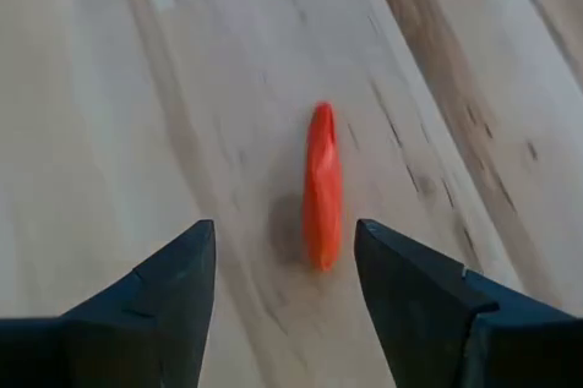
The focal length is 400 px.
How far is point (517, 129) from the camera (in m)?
0.134
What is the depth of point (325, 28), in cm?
15.4
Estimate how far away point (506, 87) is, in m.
0.137
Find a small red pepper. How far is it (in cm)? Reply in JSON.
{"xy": [321, 186], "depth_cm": 13.5}
